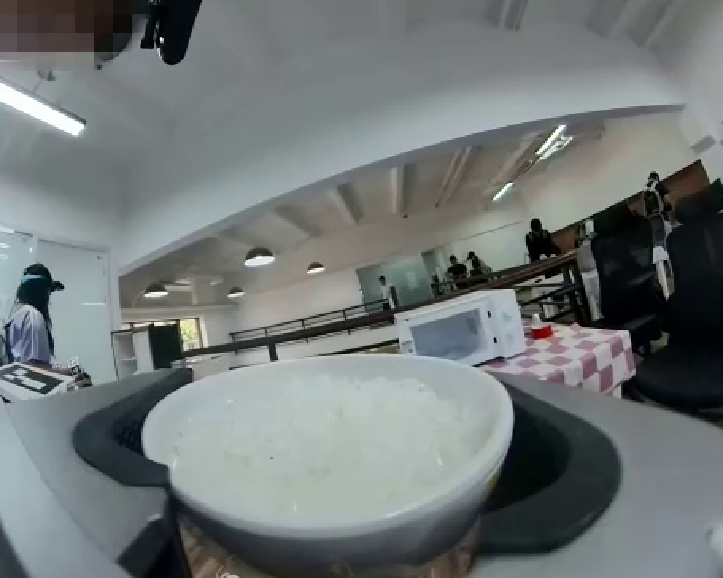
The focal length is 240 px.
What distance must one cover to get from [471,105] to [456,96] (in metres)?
0.16

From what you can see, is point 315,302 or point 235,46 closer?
point 235,46

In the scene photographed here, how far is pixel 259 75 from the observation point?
1.91 metres

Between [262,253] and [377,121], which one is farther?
[262,253]

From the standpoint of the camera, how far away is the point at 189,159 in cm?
203.2

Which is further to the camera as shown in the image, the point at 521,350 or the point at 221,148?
the point at 221,148

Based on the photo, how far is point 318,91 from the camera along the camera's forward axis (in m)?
1.85

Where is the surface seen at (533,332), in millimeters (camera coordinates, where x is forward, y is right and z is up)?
(977, 756, -208)

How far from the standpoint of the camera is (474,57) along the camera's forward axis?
1.67 m

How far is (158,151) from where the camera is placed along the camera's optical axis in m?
2.07

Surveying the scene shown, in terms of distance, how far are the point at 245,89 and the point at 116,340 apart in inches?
109.65

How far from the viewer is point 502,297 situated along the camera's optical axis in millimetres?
854

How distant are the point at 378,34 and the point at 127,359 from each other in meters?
3.75

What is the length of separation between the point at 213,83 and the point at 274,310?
5836mm

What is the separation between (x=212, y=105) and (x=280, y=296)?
210.58 inches

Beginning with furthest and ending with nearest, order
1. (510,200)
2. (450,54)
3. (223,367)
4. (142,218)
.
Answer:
(510,200) > (142,218) > (450,54) > (223,367)

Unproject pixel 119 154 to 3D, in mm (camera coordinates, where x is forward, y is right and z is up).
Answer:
(1865, -3106, 1655)

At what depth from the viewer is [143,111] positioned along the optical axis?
161.2 centimetres

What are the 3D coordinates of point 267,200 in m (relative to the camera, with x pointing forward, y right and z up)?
(1.894, -0.814, 0.764)

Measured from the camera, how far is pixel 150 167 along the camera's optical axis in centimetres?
210.4

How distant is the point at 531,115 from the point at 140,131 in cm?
426.7

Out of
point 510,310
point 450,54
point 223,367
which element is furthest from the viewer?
point 450,54

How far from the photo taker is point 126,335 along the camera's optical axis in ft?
3.88
